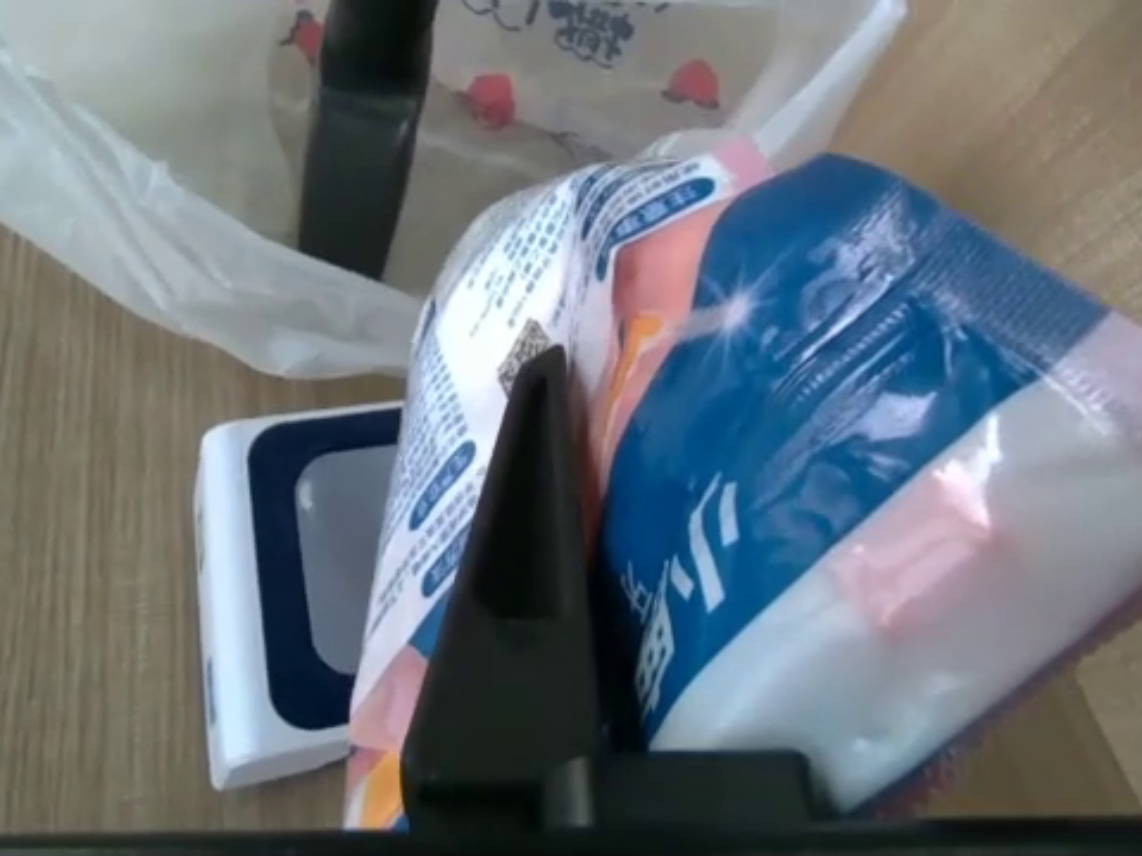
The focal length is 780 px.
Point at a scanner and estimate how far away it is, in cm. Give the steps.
Pixel: (305, 593)
Opposite edges: (259, 783), (300, 414)
Size in the image = √((300 - 259)² + (783 - 414)²) = 371 px
Physical size ≈ 9.9 cm
Depth = focal length × physical size / size in the image = 780 × 9.9 / 371 = 20.8 cm
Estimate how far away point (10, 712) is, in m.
0.210
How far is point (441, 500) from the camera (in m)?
0.131
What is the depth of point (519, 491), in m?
0.092
